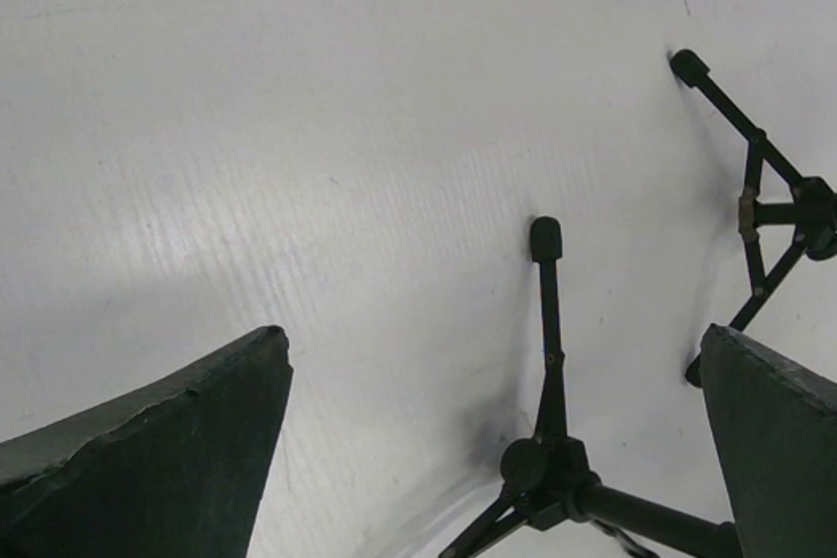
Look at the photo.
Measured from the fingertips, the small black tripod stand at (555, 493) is 17 centimetres away.
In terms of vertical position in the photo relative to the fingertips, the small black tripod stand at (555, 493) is further down.
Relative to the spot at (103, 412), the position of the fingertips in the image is higher.
